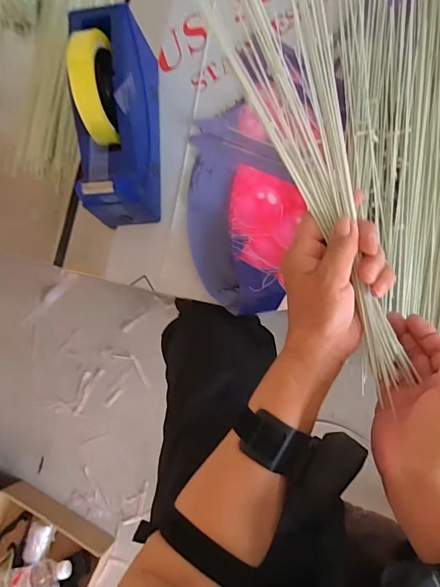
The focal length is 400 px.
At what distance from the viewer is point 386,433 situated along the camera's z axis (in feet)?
0.948

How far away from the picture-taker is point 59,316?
3.119ft

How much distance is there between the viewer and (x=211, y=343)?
435 mm

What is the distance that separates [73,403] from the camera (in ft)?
3.058

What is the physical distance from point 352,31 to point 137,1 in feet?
0.891

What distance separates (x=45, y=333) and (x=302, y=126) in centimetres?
83.1

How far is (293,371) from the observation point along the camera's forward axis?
298mm

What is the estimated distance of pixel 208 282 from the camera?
0.449m

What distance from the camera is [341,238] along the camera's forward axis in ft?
0.987

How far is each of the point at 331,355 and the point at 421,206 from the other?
0.216 meters

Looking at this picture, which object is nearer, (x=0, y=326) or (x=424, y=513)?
(x=424, y=513)

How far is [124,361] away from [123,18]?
68.9 centimetres

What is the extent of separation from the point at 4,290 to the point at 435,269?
1.229m

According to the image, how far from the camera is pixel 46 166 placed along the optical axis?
50.5 centimetres

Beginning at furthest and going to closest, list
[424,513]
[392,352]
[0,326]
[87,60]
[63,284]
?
[0,326]
[63,284]
[87,60]
[392,352]
[424,513]

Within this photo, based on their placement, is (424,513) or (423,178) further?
(423,178)

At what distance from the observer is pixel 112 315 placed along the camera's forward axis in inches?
37.23

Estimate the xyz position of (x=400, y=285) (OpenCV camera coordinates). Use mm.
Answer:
(185, -8, 402)

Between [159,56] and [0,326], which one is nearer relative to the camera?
[159,56]

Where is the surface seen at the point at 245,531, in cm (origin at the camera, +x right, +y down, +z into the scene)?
(1.9, 17.4, 28.4)

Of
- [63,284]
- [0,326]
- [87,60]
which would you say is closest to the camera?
[87,60]

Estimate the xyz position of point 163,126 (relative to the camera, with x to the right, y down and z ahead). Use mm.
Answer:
(-68, -201, 487)

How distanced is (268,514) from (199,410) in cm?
14.2
